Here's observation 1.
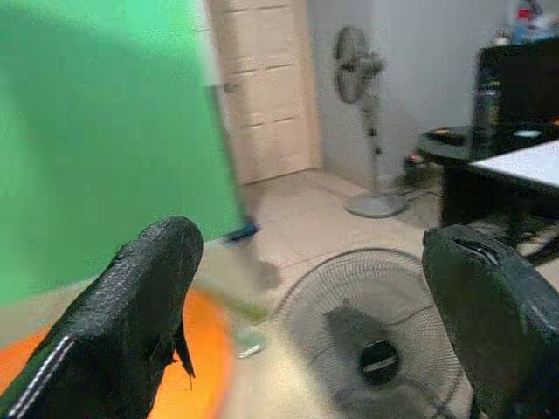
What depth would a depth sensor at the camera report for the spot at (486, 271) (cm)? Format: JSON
{"result_cm": 7.0}
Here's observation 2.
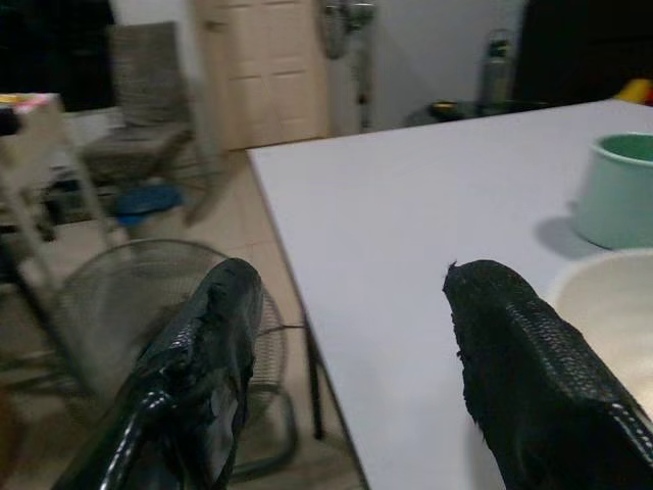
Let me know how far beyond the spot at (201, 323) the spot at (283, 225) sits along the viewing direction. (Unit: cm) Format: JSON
{"result_cm": 36.0}
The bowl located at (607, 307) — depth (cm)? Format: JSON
{"result_cm": 21.3}
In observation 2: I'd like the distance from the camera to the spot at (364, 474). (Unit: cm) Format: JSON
{"result_cm": 20.3}
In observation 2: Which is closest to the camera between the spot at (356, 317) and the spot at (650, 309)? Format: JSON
{"result": "spot at (650, 309)"}
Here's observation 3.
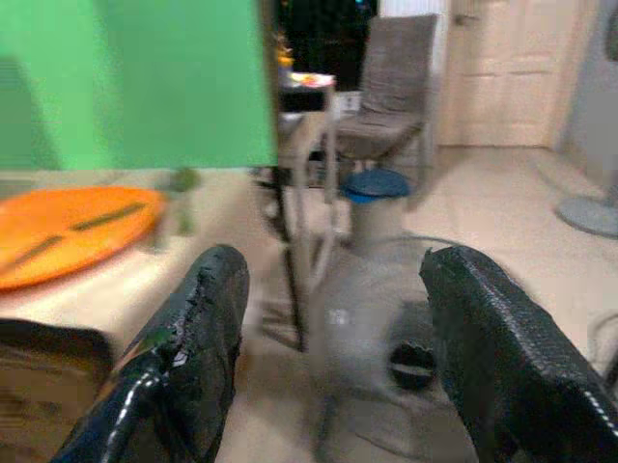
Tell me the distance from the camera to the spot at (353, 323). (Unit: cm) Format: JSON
{"result_cm": 78.1}
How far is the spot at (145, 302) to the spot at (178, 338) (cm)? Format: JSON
{"result_cm": 32.0}
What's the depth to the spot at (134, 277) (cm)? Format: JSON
{"result_cm": 37.1}
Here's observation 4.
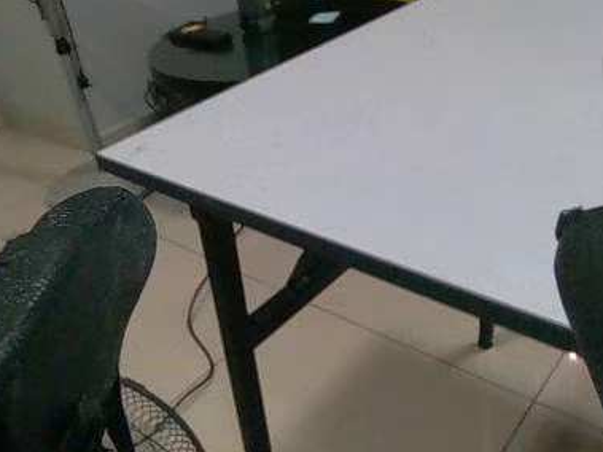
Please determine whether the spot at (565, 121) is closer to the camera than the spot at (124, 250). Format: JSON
{"result": false}
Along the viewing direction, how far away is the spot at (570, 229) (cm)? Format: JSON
{"result_cm": 10.1}
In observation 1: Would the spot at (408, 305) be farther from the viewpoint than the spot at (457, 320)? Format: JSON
{"result": true}
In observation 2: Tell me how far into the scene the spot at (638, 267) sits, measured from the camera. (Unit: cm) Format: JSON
{"result_cm": 21.1}
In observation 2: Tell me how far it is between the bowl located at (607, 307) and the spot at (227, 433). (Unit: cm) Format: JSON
{"result_cm": 21.7}
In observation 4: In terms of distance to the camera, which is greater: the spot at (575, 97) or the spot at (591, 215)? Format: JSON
{"result": "spot at (575, 97)"}
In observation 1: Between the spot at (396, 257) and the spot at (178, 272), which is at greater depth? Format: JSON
{"result": "spot at (396, 257)"}
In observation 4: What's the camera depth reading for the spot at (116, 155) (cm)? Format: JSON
{"result_cm": 54.5}
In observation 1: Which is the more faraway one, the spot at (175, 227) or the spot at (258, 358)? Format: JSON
{"result": "spot at (258, 358)"}
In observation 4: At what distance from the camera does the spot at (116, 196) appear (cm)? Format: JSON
{"result_cm": 8.4}
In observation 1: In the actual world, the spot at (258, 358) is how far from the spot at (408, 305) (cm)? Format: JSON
{"result_cm": 58.4}
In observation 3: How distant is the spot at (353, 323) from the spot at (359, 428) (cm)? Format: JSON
{"result_cm": 31.1}
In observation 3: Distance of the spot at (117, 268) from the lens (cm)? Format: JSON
{"result_cm": 38.4}
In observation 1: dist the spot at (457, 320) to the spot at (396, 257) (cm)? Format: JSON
{"result_cm": 67.6}
